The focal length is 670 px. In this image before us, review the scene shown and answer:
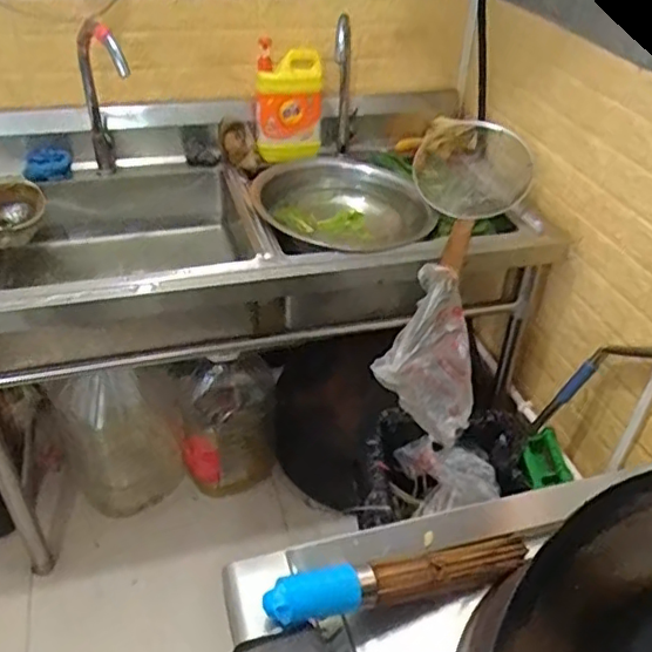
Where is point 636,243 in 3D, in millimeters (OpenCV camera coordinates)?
(521, -139, 1121)

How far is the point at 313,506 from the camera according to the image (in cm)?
155.2

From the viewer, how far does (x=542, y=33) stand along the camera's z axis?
1295 mm

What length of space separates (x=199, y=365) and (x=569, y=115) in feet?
2.92

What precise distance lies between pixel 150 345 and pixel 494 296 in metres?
0.65

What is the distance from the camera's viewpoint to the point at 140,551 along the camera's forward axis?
150.2 centimetres

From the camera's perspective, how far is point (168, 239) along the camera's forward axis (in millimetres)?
1358

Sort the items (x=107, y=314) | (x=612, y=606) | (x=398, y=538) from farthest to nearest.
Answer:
1. (x=107, y=314)
2. (x=398, y=538)
3. (x=612, y=606)

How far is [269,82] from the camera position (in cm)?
132.2

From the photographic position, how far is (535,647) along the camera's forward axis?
18.28 inches

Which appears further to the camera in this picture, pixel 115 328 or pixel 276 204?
pixel 276 204

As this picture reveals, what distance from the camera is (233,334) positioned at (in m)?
1.21

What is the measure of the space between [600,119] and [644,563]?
910mm

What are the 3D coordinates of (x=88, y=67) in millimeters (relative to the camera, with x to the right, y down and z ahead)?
(-419, -456, 1188)

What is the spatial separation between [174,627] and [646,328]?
3.428 feet

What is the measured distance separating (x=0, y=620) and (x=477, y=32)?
1.57 metres

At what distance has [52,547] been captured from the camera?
1466 millimetres

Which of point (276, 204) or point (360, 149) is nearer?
point (276, 204)

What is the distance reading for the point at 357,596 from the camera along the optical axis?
65.3 centimetres

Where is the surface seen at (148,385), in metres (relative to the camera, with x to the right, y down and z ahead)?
(-0.378, 0.126, 1.432)

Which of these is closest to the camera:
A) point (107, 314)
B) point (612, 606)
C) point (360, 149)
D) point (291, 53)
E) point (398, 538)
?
point (612, 606)

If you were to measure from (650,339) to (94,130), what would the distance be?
1067 mm

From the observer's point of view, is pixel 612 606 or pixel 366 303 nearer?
pixel 612 606
